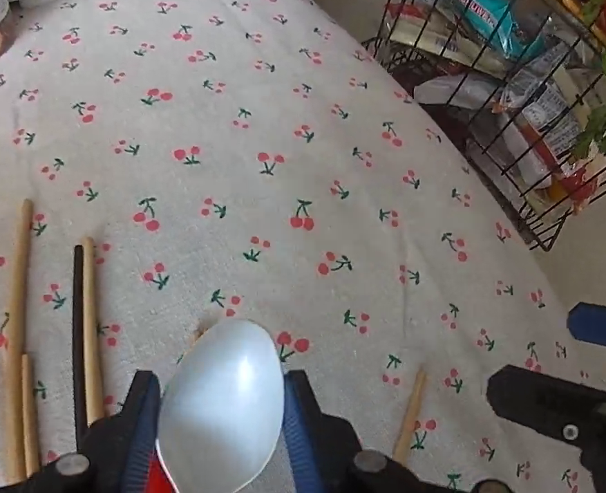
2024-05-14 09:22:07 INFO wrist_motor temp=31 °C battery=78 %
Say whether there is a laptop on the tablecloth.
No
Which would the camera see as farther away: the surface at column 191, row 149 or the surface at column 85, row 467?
The surface at column 191, row 149.
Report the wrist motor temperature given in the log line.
31 °C
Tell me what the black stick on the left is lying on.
The black stick is lying on the cherry-patterned tablecloth.
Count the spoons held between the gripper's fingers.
One
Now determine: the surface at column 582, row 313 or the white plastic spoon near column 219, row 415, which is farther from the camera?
The surface at column 582, row 313.
